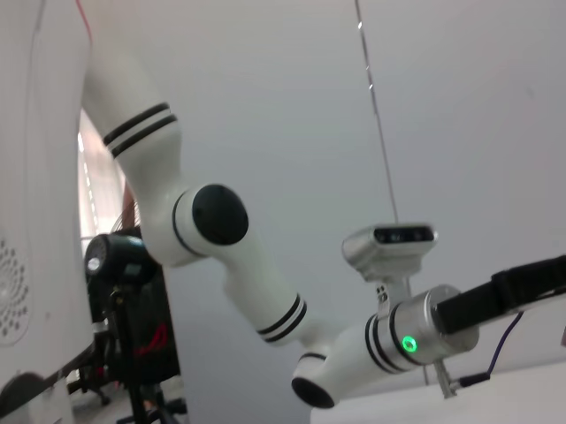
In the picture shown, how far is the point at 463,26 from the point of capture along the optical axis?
2.817 feet

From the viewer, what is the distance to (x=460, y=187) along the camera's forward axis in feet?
2.823

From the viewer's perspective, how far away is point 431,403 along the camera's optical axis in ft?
2.548

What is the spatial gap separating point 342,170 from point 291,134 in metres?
0.103

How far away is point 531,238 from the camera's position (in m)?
0.848

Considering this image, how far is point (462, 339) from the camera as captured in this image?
0.507 m

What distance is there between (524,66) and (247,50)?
17.46 inches

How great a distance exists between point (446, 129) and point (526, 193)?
0.161 m

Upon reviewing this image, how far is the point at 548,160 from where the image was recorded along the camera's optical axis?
2.772ft

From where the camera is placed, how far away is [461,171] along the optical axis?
2.822 feet

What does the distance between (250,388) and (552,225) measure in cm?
54.6

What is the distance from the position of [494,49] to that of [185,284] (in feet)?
2.059

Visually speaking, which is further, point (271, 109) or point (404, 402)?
point (271, 109)

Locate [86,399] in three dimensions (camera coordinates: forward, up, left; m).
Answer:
(3.628, -1.252, 1.360)

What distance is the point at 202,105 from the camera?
0.899 m

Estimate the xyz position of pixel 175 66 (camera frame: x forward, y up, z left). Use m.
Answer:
(0.904, 0.247, 0.190)

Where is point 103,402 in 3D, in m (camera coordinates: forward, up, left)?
(3.512, -1.230, 1.207)

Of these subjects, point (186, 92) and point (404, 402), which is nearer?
point (404, 402)

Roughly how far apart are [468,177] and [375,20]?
11.58 inches

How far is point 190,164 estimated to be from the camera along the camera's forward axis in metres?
0.900
